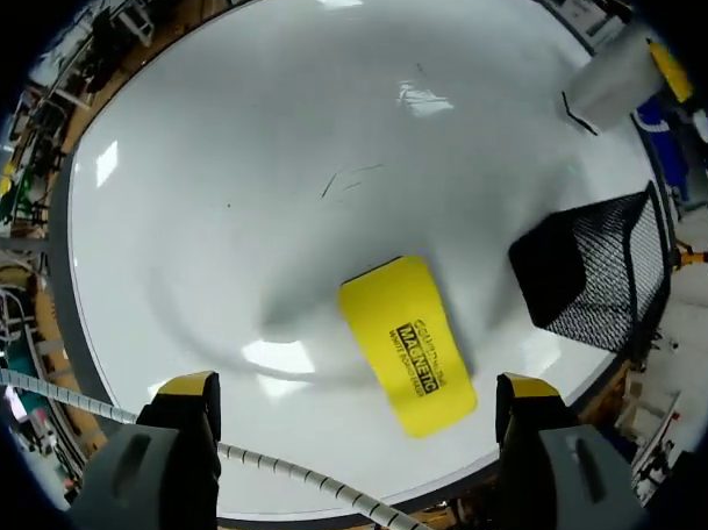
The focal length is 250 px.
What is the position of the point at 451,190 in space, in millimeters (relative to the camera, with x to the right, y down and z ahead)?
(64, -50, 147)

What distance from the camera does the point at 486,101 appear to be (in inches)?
5.75

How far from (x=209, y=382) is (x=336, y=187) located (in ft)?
0.42

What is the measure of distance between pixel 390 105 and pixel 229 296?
174 millimetres

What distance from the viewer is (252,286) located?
0.489 feet

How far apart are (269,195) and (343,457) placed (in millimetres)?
200

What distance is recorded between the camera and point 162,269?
0.15 m

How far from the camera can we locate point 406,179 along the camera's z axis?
0.484ft

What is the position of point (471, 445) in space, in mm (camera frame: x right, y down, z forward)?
(98, 152, 147)

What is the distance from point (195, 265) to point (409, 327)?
0.15m

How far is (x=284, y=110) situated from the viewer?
0.488 feet

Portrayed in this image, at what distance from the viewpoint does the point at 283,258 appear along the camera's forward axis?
0.15m

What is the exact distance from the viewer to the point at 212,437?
5.7cm

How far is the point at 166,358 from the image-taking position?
150mm

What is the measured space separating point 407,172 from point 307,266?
0.09 metres

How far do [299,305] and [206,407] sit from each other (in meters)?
0.09

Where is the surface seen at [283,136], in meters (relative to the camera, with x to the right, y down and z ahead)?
(-0.049, -0.089, 0.149)

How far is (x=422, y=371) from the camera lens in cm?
12.0
